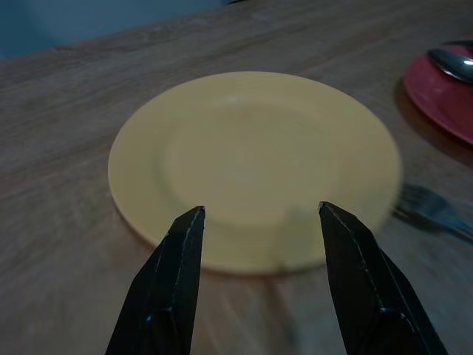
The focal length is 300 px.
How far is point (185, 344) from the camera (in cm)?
7.4
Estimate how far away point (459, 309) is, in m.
0.160
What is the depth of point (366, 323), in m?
0.069
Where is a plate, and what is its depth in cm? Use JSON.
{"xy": [251, 163], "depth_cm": 23.0}
